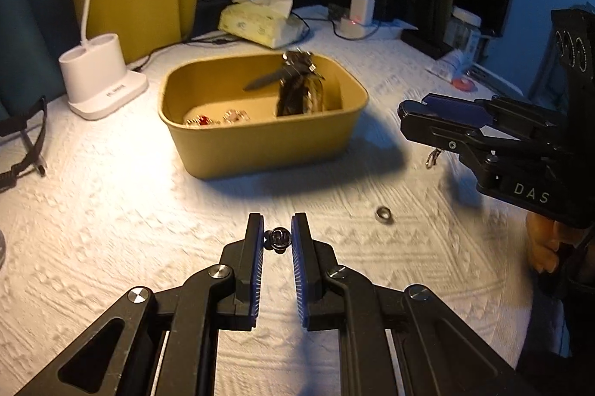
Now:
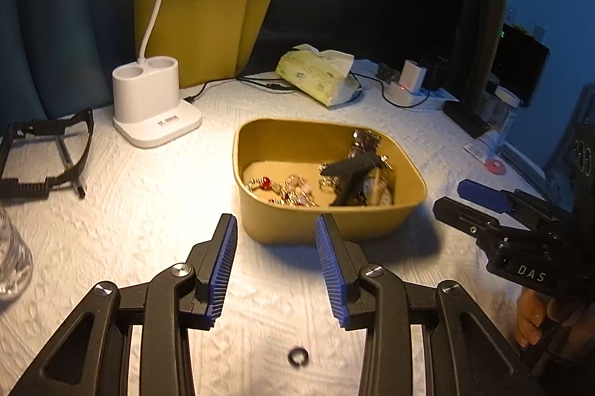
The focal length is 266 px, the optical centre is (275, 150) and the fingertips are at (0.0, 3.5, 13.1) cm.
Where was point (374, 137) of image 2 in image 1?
[304, 54]
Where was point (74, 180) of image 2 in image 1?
[35, 161]
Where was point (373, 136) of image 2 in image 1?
[304, 53]
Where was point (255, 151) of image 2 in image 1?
[191, 95]
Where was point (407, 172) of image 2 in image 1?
[347, 83]
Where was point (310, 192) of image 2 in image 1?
[249, 122]
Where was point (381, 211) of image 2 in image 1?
[318, 118]
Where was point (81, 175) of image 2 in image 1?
[40, 155]
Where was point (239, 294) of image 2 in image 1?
[179, 230]
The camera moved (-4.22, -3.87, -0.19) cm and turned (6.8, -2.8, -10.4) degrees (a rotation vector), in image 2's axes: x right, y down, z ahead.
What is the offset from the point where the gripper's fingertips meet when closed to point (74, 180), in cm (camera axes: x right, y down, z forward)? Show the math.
Match in image 1: (35, 161)
Lens distortion: too large to triangulate
Depth ≈ 20.2 cm
Right of the camera ≈ -19.6 cm
Down from the camera ≈ 2.9 cm
From the fingertips = (right, down, depth) - fingertips = (-19.6, 2.9, 20.2) - (0.0, 3.5, 13.1) = (-19.6, -0.6, 7.1) cm
Is that point where the fingertips would close? no
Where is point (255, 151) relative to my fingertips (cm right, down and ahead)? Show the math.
Match in image 1: (191, 95)
Lens distortion: too large to triangulate
Depth ≈ 26.8 cm
Right of the camera = (x - centre x) * depth / focal length = (255 - 275) * 26.8 / 266 = -2.0 cm
Down from the camera = (y - centre y) * depth / focal length = (151 - 150) * 26.8 / 266 = 0.1 cm
From the fingertips = (right, down, depth) - fingertips = (-2.0, 0.1, 26.8) - (0.0, 3.5, 13.1) = (-2.0, -3.4, 13.7) cm
Is that point where the fingertips would close? no
